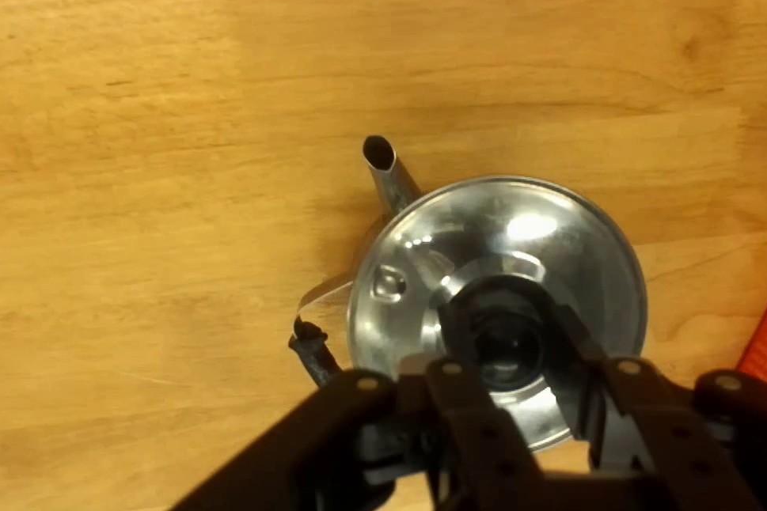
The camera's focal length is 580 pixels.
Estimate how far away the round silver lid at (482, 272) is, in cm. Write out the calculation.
Real size ≈ 8.6 cm
Opposite edges: (353, 284), (636, 259)
Size in pixels = sqrt((636 - 353)^2 + (284 - 259)^2) = 284 px
Depth = focal length * real size / size in pixels = 580 * 8.6 / 284 = 17.6 cm
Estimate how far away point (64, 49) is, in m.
0.27
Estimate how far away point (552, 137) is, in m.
0.31
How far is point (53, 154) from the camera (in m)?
0.29
